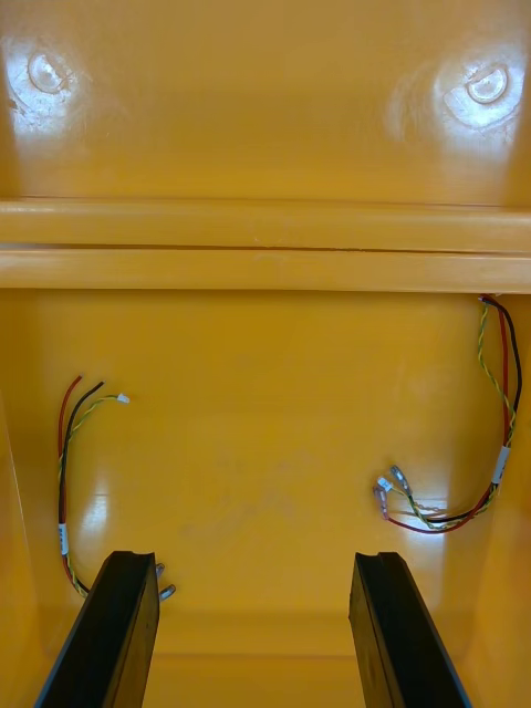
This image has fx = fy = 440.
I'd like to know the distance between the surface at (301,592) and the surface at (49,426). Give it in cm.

19.6 cm

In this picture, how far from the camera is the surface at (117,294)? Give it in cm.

23.4 cm

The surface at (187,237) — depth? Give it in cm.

16.4 cm

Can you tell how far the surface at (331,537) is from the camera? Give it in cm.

27.9 cm

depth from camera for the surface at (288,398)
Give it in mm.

252 mm

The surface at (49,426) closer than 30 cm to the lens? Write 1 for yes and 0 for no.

1

